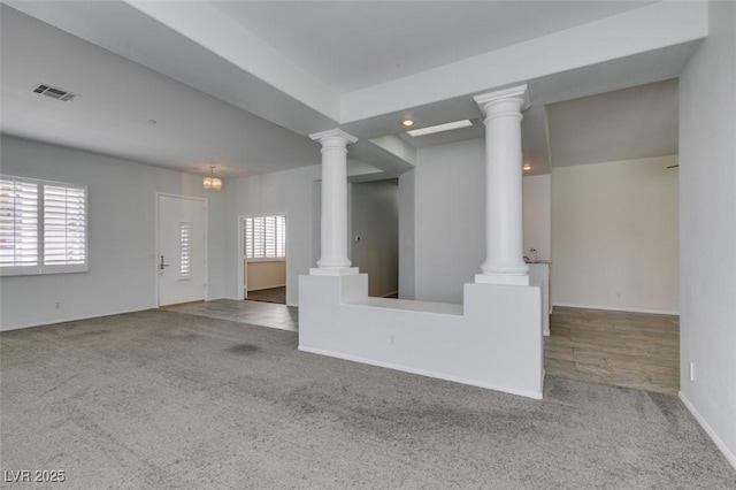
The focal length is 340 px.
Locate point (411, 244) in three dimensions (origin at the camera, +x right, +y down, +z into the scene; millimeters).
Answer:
(737, -10, 5766)

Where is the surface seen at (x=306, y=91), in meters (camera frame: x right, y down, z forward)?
(-0.58, -1.45, 3.18)

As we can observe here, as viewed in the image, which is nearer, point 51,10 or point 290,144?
point 51,10

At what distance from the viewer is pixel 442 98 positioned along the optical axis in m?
3.08

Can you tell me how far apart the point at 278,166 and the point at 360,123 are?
3677 millimetres

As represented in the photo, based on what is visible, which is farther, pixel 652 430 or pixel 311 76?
pixel 311 76

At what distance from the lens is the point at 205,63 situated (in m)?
2.45

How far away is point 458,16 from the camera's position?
2.43 metres

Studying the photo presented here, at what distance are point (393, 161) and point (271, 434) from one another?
4.06 meters

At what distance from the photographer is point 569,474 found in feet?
5.90

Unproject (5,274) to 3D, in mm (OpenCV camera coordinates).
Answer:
(-5244, 424, 4875)

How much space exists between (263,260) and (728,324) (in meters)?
9.57

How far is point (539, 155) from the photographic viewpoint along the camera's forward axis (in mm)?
5004

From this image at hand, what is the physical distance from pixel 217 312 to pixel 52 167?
11.4ft

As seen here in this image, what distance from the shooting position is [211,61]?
7.95ft

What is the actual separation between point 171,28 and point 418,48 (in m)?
1.81

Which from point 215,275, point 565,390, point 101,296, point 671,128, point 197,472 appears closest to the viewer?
point 197,472

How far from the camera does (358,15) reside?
94.8 inches

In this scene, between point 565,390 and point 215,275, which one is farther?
point 215,275

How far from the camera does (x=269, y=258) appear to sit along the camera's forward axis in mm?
10266

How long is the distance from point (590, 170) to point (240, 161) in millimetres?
6828

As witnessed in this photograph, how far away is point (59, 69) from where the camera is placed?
3076mm

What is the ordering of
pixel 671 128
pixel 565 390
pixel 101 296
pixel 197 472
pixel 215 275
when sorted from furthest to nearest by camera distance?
pixel 215 275 → pixel 101 296 → pixel 671 128 → pixel 565 390 → pixel 197 472
